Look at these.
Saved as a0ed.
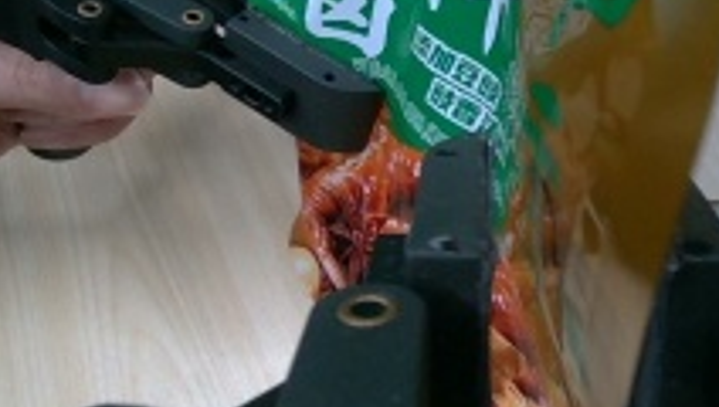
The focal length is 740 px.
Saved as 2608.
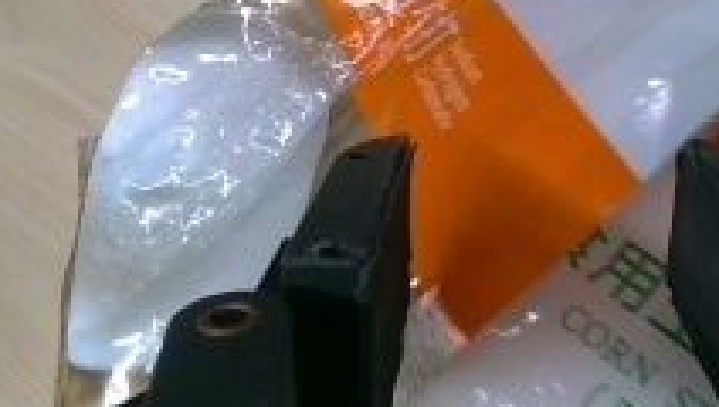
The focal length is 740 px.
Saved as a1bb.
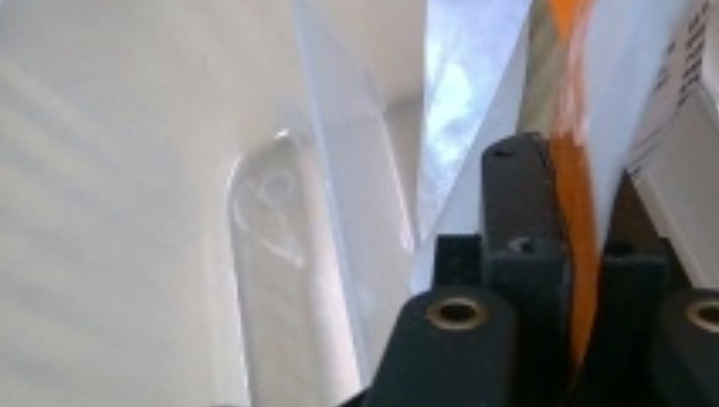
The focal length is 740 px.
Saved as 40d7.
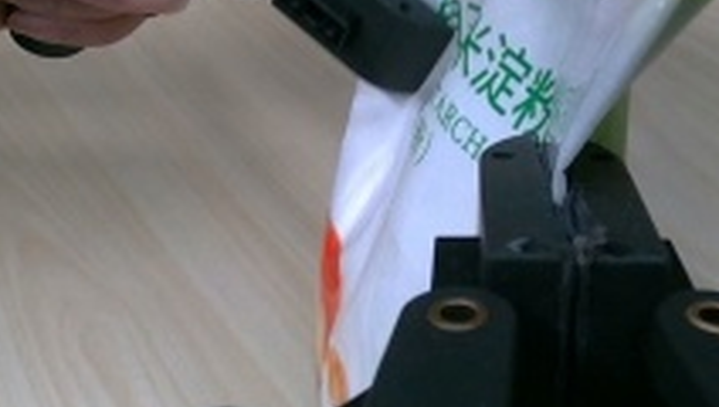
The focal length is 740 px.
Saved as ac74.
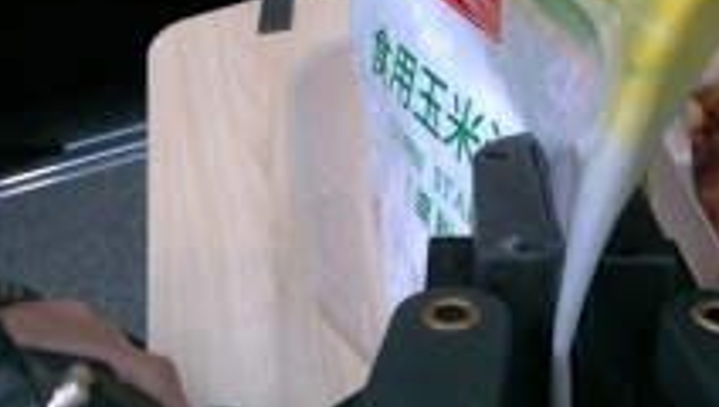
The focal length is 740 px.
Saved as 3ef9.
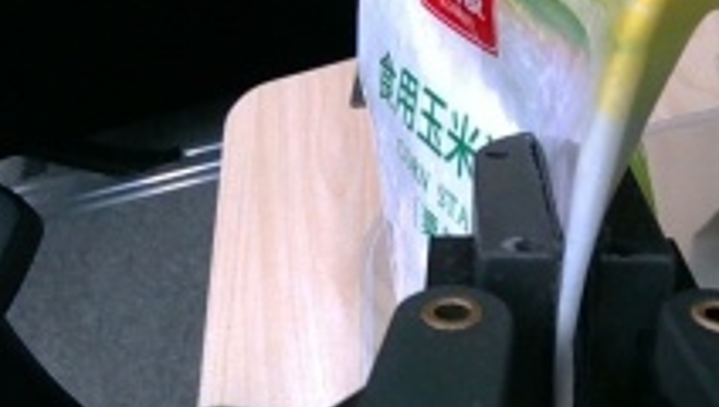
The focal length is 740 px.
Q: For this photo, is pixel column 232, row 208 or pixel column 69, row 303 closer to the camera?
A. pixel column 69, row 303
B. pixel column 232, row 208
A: B. pixel column 232, row 208
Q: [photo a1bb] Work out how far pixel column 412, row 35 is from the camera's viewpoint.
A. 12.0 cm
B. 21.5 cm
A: B. 21.5 cm
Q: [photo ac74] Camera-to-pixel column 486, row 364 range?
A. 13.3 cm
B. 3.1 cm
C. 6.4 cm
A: C. 6.4 cm
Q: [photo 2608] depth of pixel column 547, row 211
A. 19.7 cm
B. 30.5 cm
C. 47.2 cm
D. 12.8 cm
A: D. 12.8 cm
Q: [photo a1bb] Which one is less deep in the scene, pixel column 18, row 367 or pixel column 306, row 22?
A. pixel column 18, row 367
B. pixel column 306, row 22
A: A. pixel column 18, row 367
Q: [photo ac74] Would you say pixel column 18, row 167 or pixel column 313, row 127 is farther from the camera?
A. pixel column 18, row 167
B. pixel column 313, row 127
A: A. pixel column 18, row 167
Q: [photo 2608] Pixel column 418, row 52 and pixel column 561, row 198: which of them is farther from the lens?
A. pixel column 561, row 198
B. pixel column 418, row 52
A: B. pixel column 418, row 52
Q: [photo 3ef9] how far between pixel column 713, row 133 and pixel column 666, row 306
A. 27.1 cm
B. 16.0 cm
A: B. 16.0 cm
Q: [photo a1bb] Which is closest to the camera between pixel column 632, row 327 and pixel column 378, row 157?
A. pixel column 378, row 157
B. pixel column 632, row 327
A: B. pixel column 632, row 327
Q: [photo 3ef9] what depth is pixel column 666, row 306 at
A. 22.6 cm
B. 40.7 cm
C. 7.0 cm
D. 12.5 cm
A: C. 7.0 cm
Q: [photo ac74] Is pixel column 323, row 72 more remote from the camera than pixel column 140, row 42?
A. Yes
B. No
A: B. No
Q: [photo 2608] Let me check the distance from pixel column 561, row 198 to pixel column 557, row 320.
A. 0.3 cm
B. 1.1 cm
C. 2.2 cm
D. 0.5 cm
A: C. 2.2 cm
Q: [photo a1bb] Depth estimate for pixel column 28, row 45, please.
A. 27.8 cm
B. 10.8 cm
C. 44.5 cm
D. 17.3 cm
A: D. 17.3 cm
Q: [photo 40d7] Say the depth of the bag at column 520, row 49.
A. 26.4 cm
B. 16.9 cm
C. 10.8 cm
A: C. 10.8 cm
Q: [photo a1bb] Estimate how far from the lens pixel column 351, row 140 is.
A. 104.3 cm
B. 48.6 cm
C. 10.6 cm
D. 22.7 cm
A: D. 22.7 cm
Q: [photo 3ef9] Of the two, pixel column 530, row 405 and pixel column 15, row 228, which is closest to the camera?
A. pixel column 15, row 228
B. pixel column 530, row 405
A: B. pixel column 530, row 405
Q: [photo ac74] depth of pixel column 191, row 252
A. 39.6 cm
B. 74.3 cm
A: A. 39.6 cm
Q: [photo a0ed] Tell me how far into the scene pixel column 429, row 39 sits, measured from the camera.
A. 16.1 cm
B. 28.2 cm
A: A. 16.1 cm
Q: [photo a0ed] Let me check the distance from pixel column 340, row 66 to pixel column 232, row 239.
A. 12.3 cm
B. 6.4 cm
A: A. 12.3 cm
